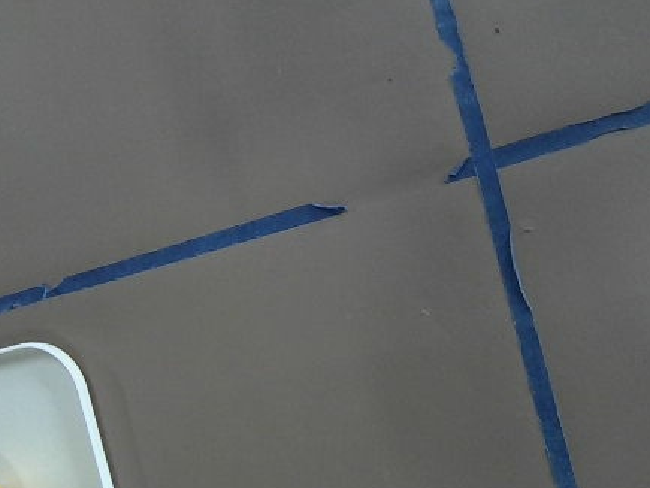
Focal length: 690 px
<question>Estimate the camera's range to the spot at (x=471, y=121). No need to be exact. Say it as you would aloud.</question>
<answer>Thirty-four centimetres.</answer>
<question>Length of the straight line joining the spot at (x=574, y=446) and the spot at (x=171, y=382)? No need to be exact. Say it as you would aloud.</question>
<answer>Twenty-two centimetres.</answer>
<question>Depth of the spot at (x=199, y=3) from the viewer? No need to be exact. Say it as you would aloud.</question>
<answer>Thirty-eight centimetres.</answer>
<question>Checking: how far is the spot at (x=199, y=3) from the spot at (x=565, y=85)? No need to be exact. Say it as you would aloud.</question>
<answer>Twenty centimetres.</answer>
<question>Between the spot at (x=313, y=236) and the spot at (x=471, y=121), what's the distance? No need to be exact. Say it as you would aloud.</question>
<answer>Ten centimetres.</answer>
<question>Determine whether the spot at (x=313, y=236) is positioned at a distance of less than 30 centimetres from the camera.</question>
<answer>No.</answer>
